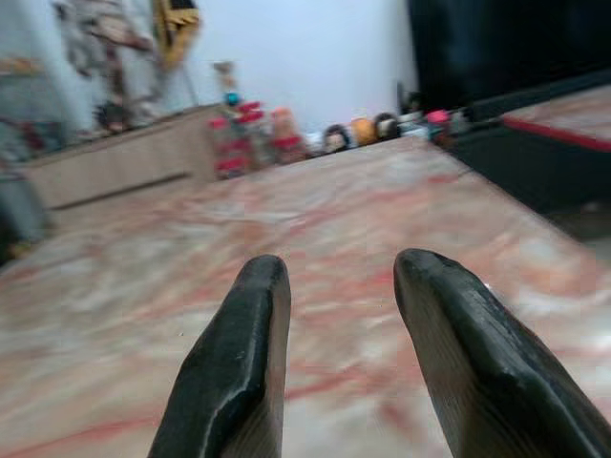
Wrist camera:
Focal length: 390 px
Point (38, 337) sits 17.3 inches from the camera.
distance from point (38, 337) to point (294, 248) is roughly 12.1 inches
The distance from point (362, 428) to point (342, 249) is 9.4 inches.
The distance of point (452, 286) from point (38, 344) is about 19.1 inches.
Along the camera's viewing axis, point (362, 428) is 8.9 inches out.
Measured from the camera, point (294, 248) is 19.0 inches away.
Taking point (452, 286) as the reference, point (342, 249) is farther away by 14.7 inches.
